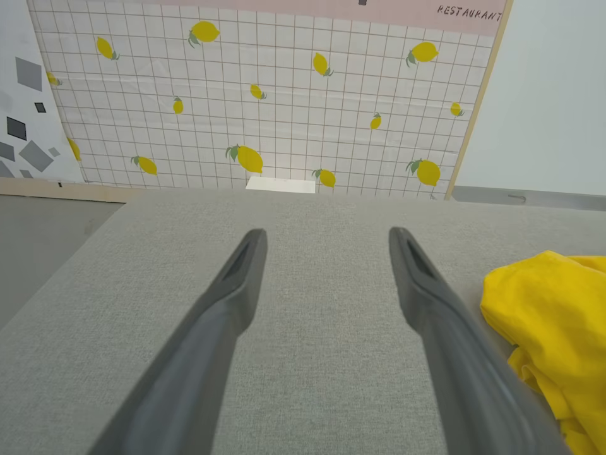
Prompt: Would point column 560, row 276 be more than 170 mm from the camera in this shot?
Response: yep

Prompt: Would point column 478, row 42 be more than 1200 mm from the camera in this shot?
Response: nope

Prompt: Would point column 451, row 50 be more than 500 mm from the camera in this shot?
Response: yep

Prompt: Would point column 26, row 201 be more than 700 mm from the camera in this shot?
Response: yep

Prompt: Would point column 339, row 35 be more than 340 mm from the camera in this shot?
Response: yep

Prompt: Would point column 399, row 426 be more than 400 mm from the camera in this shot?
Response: nope

